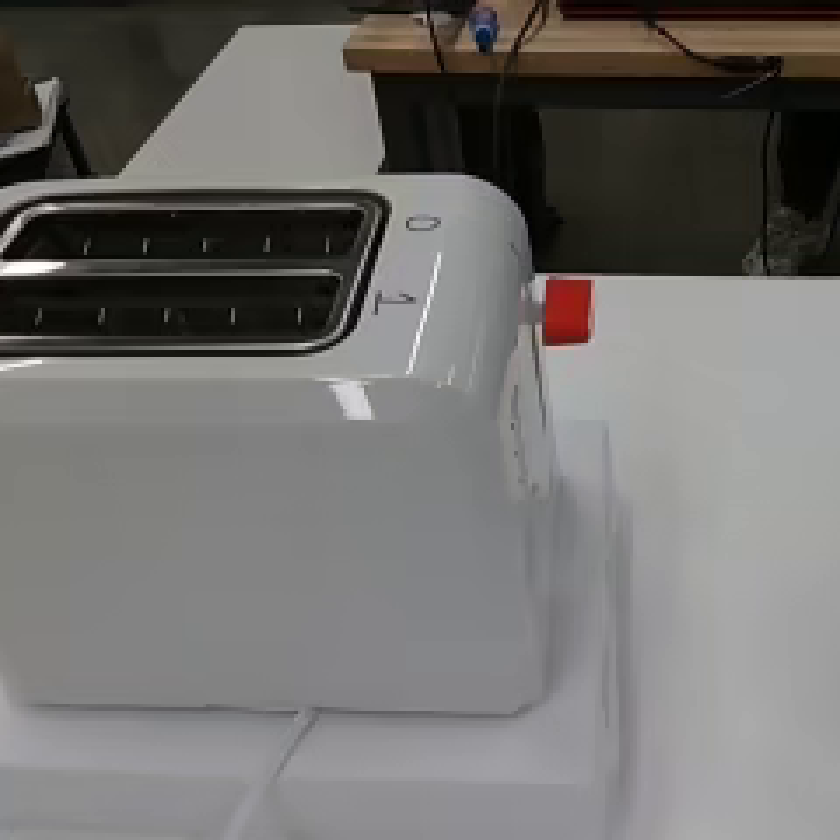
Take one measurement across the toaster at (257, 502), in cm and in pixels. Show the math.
True span ≈ 21.2 cm
Opposite edges: (257, 190), (257, 705)
Apparent span = 705 - 190 = 515 px
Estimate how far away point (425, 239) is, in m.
0.41
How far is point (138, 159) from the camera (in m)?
1.61
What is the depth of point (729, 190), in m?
2.38
